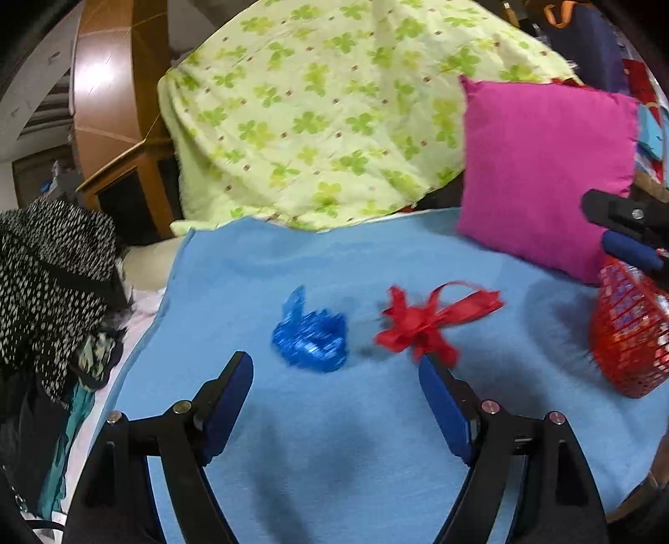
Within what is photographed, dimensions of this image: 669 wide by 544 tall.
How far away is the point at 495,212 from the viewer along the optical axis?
40.7 centimetres

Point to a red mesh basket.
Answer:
[627,335]

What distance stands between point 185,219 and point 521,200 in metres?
1.128

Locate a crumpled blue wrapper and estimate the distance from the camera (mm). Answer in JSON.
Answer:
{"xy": [312, 341], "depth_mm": 270}

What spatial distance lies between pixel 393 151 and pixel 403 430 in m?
0.883

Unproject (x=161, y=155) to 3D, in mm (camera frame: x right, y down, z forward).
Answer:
(-662, -507, 726)

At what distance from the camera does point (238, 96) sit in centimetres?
72.3

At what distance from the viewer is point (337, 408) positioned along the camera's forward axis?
25.4cm

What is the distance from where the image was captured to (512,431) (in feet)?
0.184

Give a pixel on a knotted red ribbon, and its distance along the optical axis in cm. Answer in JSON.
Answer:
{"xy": [431, 324], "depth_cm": 28.1}

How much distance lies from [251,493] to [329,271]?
1.276 feet

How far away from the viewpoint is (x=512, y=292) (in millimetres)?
337

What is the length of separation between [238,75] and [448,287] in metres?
1.030

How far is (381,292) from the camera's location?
40.3 cm

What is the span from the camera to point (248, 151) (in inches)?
30.79

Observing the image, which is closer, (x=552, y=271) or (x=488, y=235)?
(x=552, y=271)

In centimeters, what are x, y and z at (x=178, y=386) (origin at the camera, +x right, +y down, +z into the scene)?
(-22.5, 14.3, 30.3)

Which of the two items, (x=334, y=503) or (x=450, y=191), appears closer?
(x=334, y=503)

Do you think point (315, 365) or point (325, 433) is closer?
point (325, 433)

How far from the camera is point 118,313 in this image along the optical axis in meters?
0.485

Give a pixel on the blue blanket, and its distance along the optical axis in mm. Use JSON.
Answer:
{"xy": [335, 440], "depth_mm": 221}
